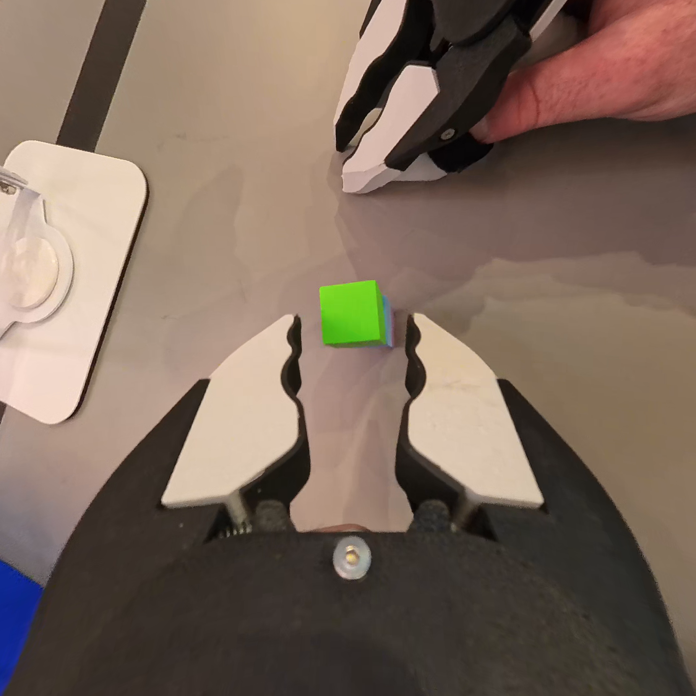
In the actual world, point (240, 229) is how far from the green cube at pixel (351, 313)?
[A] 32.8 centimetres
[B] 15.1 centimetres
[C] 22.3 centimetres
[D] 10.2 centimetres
[B] 15.1 centimetres
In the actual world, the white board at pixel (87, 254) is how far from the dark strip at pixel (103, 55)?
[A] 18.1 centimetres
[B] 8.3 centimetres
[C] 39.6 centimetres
[A] 18.1 centimetres
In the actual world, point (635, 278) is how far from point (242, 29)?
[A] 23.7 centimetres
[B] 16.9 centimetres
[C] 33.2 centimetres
[C] 33.2 centimetres
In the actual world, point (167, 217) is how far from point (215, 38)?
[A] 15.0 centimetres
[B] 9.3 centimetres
[A] 15.0 centimetres
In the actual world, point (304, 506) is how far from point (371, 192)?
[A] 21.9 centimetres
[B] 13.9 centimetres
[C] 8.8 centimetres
[A] 21.9 centimetres
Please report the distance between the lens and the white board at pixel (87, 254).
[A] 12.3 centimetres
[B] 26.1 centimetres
[B] 26.1 centimetres
